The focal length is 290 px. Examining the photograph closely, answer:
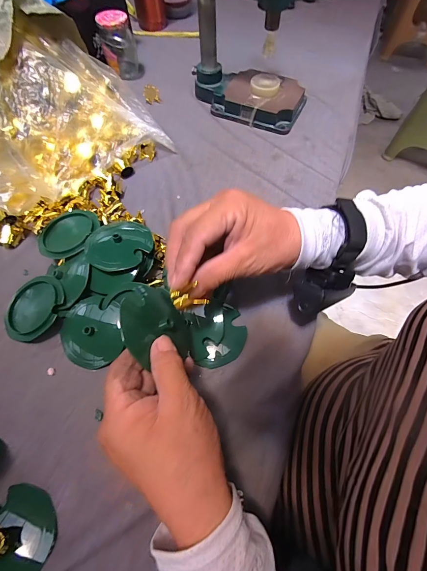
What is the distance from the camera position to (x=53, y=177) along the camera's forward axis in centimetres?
41.1

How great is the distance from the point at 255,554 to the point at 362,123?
2112 millimetres

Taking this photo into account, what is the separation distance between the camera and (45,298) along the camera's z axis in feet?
1.103

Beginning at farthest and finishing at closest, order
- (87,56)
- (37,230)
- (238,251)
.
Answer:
(87,56) → (37,230) → (238,251)

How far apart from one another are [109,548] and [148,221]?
13.85 inches

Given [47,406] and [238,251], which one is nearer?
[238,251]

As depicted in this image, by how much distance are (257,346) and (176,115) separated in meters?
0.450

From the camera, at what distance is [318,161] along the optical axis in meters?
0.471

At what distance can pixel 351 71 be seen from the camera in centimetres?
60.6

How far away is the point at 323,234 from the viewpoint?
24.9cm

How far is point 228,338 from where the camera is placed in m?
0.323

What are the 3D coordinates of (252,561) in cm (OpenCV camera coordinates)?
(2.3, 16.2, 17.2)

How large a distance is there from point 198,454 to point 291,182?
0.399 metres

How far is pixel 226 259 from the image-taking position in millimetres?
231

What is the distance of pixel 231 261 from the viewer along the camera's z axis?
0.758 feet

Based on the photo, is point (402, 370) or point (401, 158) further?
point (401, 158)

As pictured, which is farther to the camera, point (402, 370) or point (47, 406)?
point (47, 406)

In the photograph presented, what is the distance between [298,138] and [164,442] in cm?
51.1

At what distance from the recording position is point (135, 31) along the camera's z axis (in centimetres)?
70.6

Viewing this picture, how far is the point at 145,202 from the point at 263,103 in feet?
0.911

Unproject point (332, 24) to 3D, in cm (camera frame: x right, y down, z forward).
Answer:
(29.9, -65.0, 71.7)

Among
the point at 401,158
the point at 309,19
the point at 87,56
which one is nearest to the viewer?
the point at 87,56

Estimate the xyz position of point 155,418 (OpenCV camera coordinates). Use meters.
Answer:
(-0.036, 0.084, 0.185)
